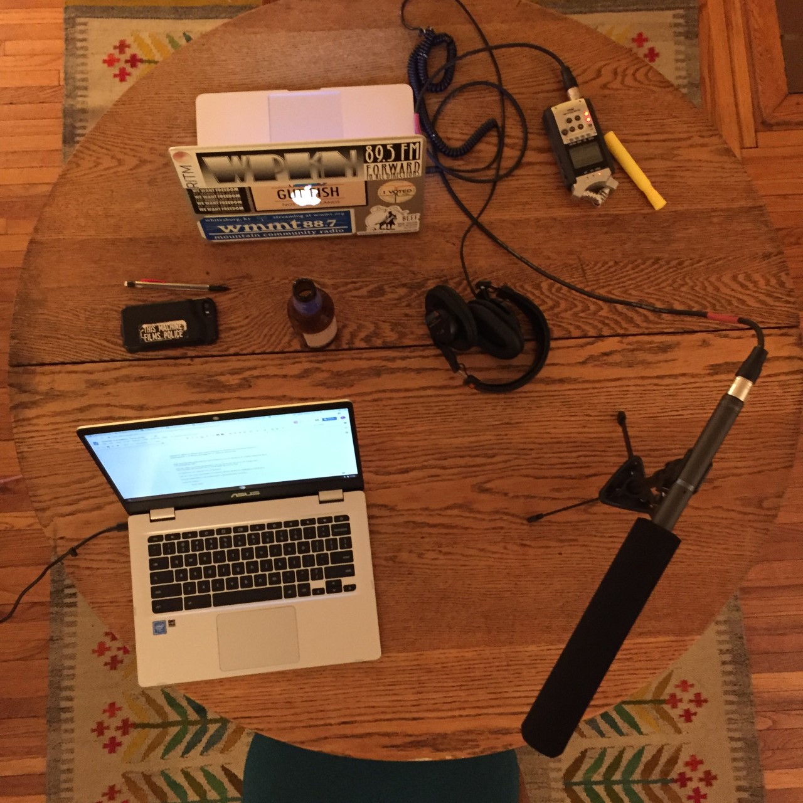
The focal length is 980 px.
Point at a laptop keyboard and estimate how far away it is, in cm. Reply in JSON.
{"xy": [251, 563], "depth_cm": 134.3}
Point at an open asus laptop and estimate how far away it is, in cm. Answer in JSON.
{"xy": [244, 541], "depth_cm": 134.4}
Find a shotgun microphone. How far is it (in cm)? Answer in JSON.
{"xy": [627, 585], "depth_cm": 100.1}
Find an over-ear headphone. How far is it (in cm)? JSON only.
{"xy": [485, 329], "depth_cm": 137.2}
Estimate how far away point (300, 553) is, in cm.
134.6
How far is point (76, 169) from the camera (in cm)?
146.9
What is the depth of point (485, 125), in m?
1.488
